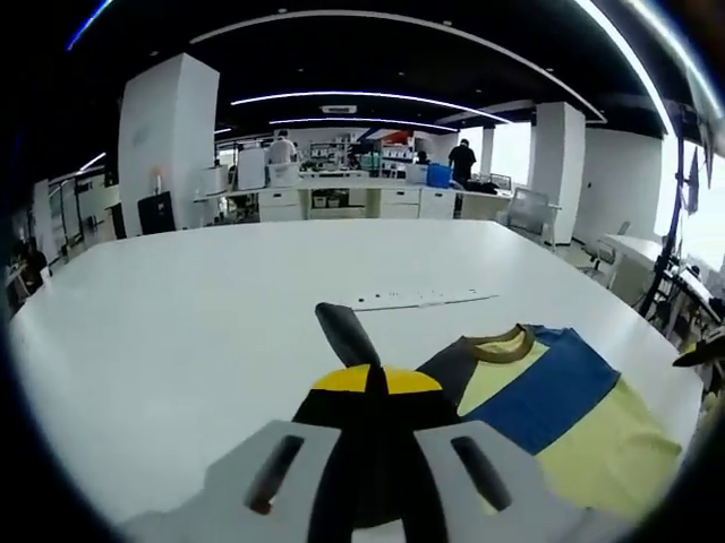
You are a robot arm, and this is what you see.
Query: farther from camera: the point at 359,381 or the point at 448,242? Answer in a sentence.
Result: In terms of distance to the camera, between the point at 359,381 and the point at 448,242 the larger belongs to the point at 448,242.
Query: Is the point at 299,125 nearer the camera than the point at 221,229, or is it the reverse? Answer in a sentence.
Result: Depth-wise, of the point at 299,125 and the point at 221,229, the nearer is the point at 221,229.
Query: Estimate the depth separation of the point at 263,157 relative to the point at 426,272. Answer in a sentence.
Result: From the viewpoint, the point at 263,157 is farther than the point at 426,272 by approximately 53.6 in.
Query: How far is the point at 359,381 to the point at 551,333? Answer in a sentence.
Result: The vector from the point at 359,381 to the point at 551,333 has a length of 15.5 in.
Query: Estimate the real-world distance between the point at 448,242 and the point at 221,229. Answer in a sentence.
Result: The actual distance between the point at 448,242 and the point at 221,229 is close to 33.7 in.
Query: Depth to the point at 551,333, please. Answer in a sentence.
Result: The picture puts the point at 551,333 at a depth of 12.6 in.
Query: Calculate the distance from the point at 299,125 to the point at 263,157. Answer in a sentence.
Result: Measured in 3D, the distance from the point at 299,125 to the point at 263,157 is 194.0 in.
